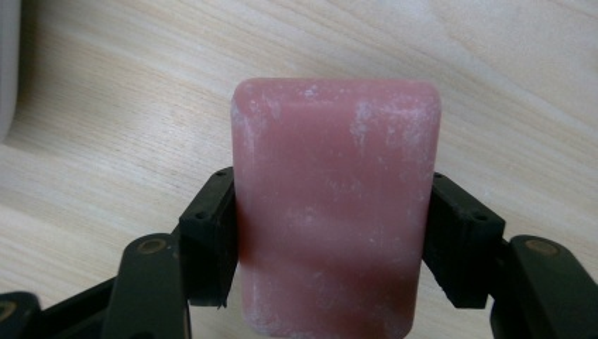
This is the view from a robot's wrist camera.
### The point at (x=309, y=68) is it farther from camera than the point at (x=435, y=137)? Yes or no?
yes

### Work out how far the pink soap bar at pixel (x=336, y=205) is from the point at (x=200, y=310). (Unit: inches) Roughly is fine.
5 inches

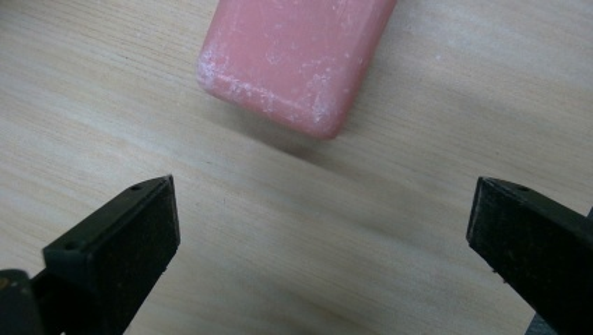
### The point at (x=497, y=13) is it farther from camera than the point at (x=279, y=30)? Yes or no?
yes

### Work out how far the pink soap bar at pixel (x=298, y=59) is from the point at (x=283, y=233). (Unit: inches) Roughly is fine.
3 inches

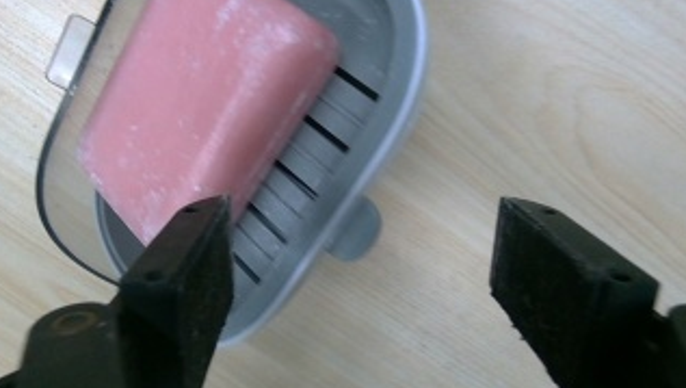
### The point at (x=314, y=287) is it farther from camera than the grey soap dish at pixel (x=384, y=72)? Yes or no?
yes

### Work out how far the grey soap dish at pixel (x=384, y=72) is from the pink soap bar at pixel (x=202, y=81). (Unit: inches) Roughly is fine.
2 inches

